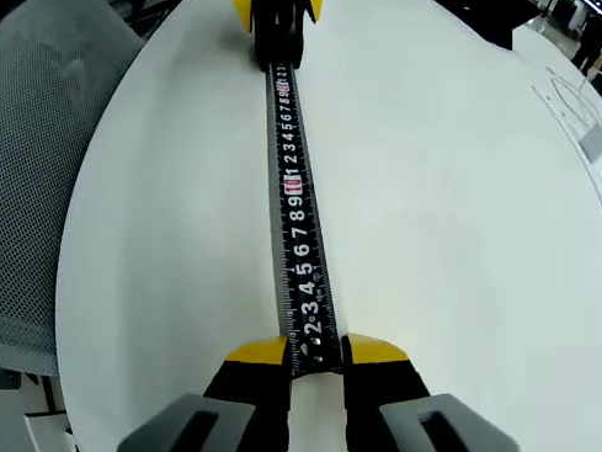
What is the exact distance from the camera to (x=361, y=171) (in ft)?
0.553

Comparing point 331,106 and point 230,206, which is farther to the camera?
point 331,106

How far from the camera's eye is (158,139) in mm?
185

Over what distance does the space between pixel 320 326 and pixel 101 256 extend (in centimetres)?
15.6

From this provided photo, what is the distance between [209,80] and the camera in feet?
0.702

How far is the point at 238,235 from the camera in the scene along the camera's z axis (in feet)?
0.499

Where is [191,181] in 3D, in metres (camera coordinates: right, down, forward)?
(-0.076, -0.030, 0.168)

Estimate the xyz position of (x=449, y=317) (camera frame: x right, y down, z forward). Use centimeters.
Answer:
(8.7, 5.5, 13.0)

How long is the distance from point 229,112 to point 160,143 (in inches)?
2.46

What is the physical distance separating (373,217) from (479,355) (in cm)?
11.4

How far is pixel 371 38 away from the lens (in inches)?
9.74

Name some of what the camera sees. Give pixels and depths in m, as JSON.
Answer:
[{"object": "blade", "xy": [293, 196], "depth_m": 0.150}, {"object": "case", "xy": [276, 28], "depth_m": 0.173}]

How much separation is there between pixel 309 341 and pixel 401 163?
0.132 metres

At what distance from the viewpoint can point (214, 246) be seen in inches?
5.88

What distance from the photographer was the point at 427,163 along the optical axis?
172 mm

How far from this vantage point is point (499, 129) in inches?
7.51

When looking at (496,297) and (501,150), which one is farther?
(501,150)
